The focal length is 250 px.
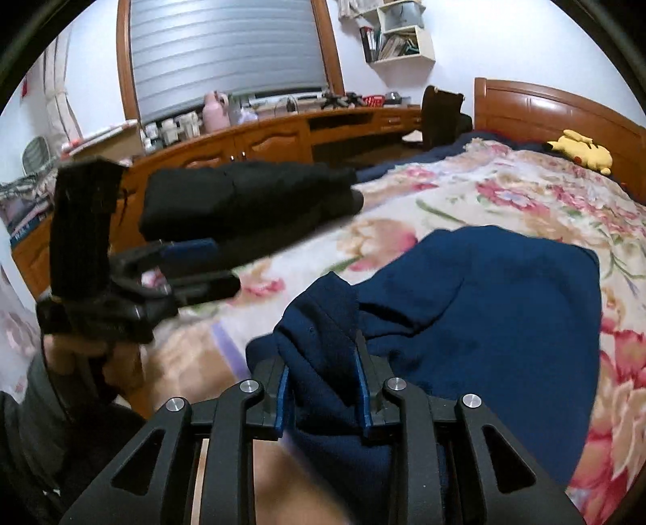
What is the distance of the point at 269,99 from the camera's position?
1378mm

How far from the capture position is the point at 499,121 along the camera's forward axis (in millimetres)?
1019

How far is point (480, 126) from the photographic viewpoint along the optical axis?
3.712ft

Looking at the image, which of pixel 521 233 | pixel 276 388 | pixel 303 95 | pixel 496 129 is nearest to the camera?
pixel 276 388

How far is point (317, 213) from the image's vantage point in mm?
395

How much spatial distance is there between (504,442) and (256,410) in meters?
0.073

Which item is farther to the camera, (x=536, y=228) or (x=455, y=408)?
(x=536, y=228)

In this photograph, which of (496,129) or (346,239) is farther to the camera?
(496,129)

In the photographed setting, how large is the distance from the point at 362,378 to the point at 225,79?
1.737 metres

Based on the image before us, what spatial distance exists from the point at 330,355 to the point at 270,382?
0.027 m

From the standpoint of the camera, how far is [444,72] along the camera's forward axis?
1.161 meters

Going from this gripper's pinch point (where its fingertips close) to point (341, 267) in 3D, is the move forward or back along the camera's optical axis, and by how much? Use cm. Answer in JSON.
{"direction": "forward", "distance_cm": 14.9}

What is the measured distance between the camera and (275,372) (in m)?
0.086

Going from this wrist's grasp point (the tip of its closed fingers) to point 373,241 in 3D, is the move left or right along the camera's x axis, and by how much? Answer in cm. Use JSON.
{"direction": "right", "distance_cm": 6.6}

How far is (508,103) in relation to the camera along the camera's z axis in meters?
0.926

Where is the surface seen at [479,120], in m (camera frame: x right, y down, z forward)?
(0.947, -0.904, 1.117)

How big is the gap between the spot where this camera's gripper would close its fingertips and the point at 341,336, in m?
0.033

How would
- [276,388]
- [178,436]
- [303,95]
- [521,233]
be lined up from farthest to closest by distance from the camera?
[303,95] → [521,233] → [276,388] → [178,436]

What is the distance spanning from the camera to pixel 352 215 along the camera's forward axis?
0.409 meters

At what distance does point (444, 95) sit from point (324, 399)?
1.513 meters

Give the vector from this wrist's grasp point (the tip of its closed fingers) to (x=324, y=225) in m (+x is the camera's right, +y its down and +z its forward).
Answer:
(0.003, -0.105, 0.257)

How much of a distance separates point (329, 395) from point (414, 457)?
0.167ft

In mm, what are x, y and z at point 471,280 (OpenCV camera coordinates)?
(139, 9, 207)

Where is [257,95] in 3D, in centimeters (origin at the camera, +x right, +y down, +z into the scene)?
(-41.0, -112.8, 132.3)

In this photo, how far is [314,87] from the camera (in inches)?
59.42

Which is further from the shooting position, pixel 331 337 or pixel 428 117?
pixel 428 117

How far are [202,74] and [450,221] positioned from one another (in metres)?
1.602
